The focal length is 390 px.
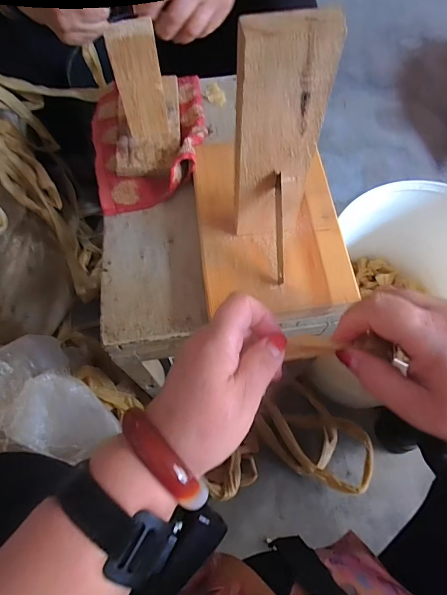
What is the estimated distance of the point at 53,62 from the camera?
663 mm

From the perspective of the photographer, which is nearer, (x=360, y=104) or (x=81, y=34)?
(x=81, y=34)

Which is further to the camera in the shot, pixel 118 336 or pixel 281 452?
pixel 281 452

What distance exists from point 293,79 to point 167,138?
0.247 metres

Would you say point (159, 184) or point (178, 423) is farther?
point (159, 184)

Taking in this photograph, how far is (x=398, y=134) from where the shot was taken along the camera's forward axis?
3.580ft

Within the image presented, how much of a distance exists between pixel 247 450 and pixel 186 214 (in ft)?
1.698

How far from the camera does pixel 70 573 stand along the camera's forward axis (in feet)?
0.621

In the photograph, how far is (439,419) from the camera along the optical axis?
0.714ft

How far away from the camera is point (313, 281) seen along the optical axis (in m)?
0.362

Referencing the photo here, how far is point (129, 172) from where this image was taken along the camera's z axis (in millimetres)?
436

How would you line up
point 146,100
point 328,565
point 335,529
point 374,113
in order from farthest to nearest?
1. point 374,113
2. point 335,529
3. point 146,100
4. point 328,565

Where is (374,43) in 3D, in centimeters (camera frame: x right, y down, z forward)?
(49.6, -83.4, 127.7)

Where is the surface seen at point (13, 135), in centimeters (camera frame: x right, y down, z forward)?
(-33.3, -25.8, 61.9)

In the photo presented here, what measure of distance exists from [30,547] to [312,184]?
1.232 ft

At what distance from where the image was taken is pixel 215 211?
0.399 meters

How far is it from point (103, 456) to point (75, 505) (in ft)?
0.089

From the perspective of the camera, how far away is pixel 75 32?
17.33 inches

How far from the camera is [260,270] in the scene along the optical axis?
0.368 metres

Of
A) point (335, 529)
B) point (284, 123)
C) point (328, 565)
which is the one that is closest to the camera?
point (284, 123)

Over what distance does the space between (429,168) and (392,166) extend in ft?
0.311

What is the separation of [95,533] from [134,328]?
0.197m

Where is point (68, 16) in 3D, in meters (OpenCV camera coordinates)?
(-0.168, -0.305, 0.422)
